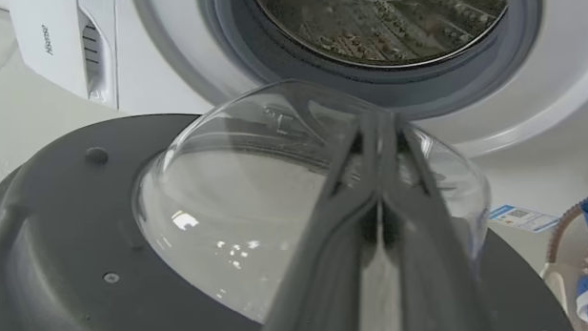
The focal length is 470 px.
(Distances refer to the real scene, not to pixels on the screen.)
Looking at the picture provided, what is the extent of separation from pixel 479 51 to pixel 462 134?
13.5cm

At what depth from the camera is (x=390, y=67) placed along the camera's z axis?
0.63m

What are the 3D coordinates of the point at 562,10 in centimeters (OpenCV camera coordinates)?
(24.3, -14.0, 38.4)

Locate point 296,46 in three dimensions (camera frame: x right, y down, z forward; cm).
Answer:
(0.2, -15.5, 61.0)

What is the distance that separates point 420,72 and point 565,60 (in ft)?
0.65

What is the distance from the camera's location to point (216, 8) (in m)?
0.47

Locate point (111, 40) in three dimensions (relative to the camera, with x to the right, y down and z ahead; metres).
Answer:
(-0.202, -0.140, 0.549)

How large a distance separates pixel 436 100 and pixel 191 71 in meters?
0.30

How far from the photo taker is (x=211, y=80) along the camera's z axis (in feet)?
1.94

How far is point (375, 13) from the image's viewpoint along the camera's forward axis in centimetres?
81.0

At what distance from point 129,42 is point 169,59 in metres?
0.04

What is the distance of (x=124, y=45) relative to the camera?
1.810 ft

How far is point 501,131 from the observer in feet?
1.85

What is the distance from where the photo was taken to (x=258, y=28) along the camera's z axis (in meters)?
0.55

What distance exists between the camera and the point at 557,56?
1.421 feet

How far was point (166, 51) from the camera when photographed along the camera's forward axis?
1.798ft

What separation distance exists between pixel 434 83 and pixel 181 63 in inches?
12.04
